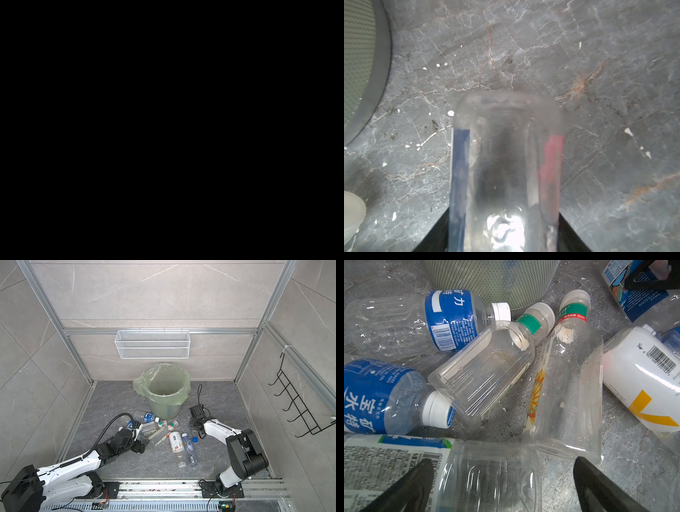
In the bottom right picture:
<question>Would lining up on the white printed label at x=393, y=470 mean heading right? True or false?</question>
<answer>false</answer>
